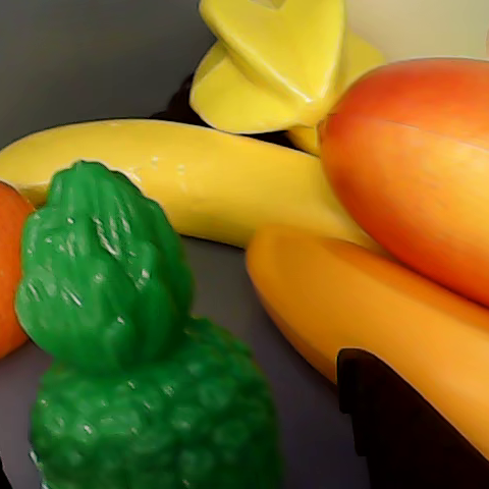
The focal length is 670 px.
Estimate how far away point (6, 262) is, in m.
0.153
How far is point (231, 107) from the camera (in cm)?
21.7
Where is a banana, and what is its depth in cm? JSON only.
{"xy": [173, 178], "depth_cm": 19.4}
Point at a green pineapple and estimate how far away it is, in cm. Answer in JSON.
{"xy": [133, 378], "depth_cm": 9.4}
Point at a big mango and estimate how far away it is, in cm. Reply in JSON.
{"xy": [458, 184], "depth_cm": 12.7}
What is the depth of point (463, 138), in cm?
12.8
